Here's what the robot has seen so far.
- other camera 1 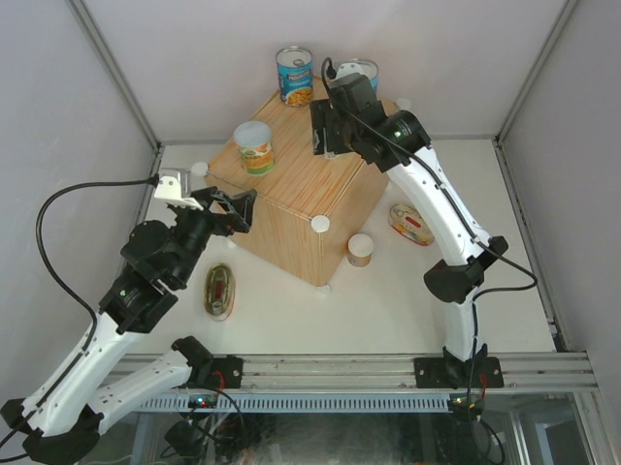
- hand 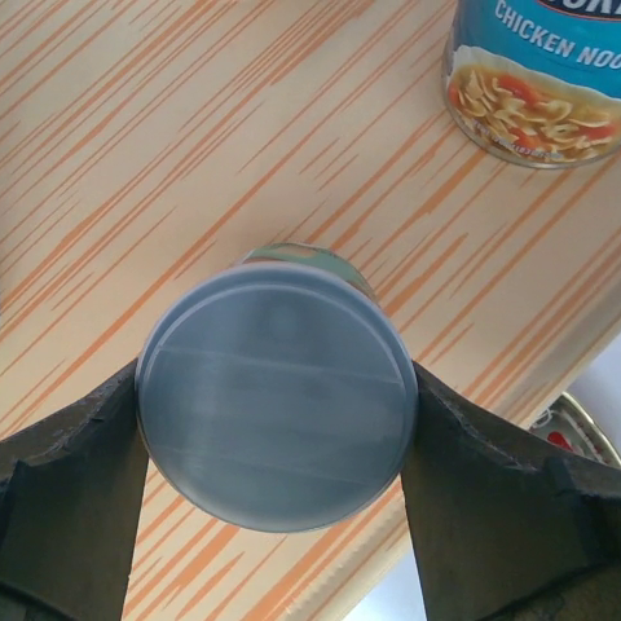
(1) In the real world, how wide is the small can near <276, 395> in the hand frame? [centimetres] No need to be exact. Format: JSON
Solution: {"value_cm": 6}
